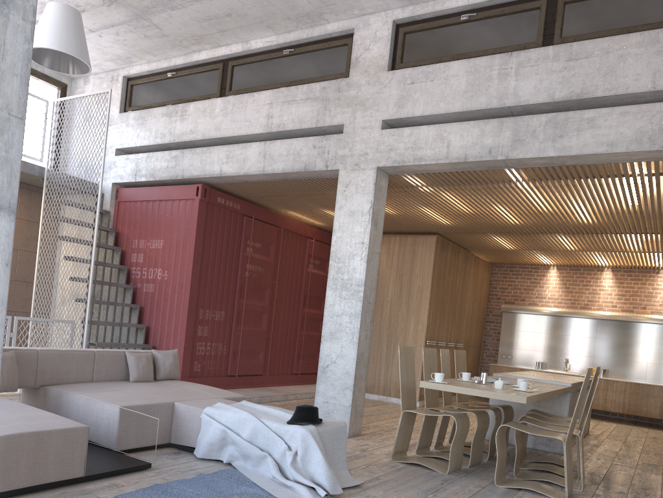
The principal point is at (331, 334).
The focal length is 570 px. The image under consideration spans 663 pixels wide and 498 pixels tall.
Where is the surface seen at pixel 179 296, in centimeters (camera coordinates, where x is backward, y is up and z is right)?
(-853, 58, -229)

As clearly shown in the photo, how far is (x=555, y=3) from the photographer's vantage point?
5.88 meters

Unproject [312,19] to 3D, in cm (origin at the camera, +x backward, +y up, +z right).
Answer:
(-715, 397, -24)

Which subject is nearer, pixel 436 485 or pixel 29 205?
pixel 436 485

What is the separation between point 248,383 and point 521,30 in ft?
21.4

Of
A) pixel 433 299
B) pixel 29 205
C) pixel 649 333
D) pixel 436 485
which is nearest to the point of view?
pixel 436 485

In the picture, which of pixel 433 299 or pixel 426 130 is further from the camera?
pixel 433 299

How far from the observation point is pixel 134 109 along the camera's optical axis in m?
9.16

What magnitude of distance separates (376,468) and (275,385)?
5229mm

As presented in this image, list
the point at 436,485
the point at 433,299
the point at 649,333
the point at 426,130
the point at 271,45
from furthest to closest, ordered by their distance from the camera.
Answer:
the point at 649,333
the point at 433,299
the point at 271,45
the point at 426,130
the point at 436,485

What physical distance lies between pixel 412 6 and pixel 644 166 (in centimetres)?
319

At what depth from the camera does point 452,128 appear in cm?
630

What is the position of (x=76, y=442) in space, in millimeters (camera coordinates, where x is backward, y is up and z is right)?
(-3968, -753, -1781)

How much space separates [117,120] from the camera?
926cm

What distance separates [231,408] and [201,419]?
32 cm

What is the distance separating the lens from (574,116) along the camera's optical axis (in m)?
5.65

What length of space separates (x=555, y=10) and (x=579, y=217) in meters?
3.13

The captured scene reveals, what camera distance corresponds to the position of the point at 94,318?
934 cm

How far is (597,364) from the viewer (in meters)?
12.2

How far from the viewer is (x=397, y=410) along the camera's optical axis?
9716 millimetres

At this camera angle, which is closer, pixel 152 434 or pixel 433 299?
pixel 152 434

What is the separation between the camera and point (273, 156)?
7569mm

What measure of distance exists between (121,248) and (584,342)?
9.59m
